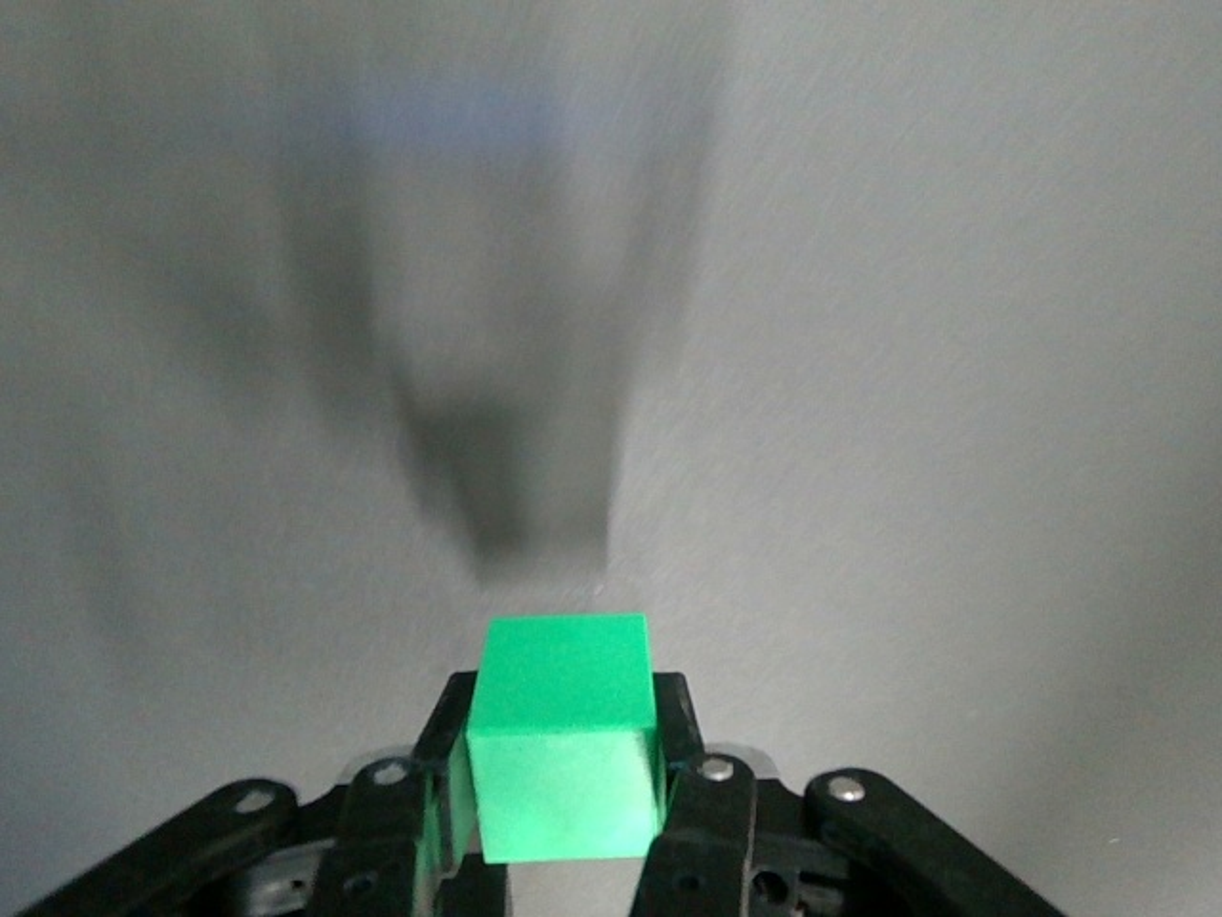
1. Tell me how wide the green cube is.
From the image, the width of the green cube is estimated at 34 millimetres.
